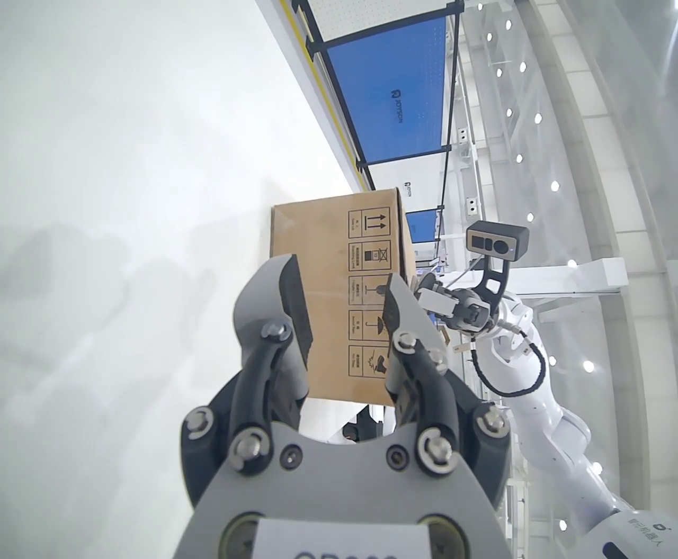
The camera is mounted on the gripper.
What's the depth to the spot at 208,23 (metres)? 0.229
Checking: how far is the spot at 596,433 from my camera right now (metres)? 4.818
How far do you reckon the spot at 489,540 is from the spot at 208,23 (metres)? 0.393
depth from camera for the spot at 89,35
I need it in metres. 0.137
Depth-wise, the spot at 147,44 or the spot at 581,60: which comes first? spot at 147,44
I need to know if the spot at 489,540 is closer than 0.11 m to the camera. yep
